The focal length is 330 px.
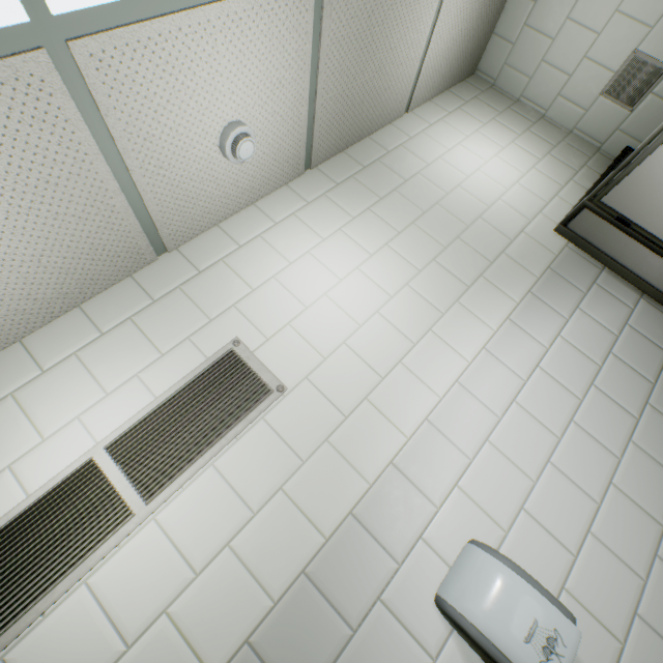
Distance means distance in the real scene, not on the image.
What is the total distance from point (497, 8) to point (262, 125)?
2.19 m

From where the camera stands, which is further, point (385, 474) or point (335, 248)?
point (335, 248)

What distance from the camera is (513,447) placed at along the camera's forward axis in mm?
1451

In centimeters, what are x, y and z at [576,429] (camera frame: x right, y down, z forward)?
(113, 45, 152)

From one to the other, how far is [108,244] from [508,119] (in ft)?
9.54

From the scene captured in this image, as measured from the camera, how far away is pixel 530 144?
2.48 metres

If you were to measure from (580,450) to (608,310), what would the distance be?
2.86ft

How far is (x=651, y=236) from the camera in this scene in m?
1.71

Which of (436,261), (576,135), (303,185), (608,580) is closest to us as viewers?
(608,580)

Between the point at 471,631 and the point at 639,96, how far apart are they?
3.26 meters

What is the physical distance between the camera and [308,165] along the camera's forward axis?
6.64 ft

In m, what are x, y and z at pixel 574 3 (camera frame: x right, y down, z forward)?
(1.61, -2.18, 2.20)

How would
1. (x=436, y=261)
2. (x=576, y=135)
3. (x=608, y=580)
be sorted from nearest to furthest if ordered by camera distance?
(x=608, y=580) → (x=436, y=261) → (x=576, y=135)

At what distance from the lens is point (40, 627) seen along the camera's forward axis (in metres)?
1.02

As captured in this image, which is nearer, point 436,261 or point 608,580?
point 608,580

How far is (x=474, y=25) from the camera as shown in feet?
7.57

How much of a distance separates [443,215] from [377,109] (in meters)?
0.83

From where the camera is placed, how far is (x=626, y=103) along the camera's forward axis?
2.31 m

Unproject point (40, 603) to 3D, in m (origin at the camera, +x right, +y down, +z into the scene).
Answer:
(-0.90, 0.85, 1.03)

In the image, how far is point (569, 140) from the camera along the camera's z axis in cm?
256

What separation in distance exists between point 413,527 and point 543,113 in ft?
10.5

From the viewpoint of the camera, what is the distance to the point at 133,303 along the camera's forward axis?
1.52 metres

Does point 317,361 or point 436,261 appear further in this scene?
point 436,261
